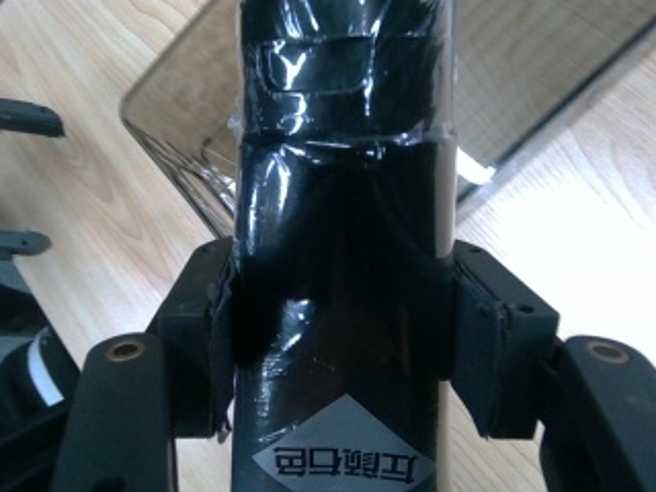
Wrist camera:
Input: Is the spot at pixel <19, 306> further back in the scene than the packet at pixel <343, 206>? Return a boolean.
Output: True
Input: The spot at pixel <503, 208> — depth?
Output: About 24.2 cm.
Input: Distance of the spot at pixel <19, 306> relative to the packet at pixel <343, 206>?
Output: About 59.5 cm.
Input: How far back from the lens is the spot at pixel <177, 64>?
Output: About 22.7 cm.
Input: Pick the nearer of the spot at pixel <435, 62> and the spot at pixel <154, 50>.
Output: The spot at pixel <435, 62>.
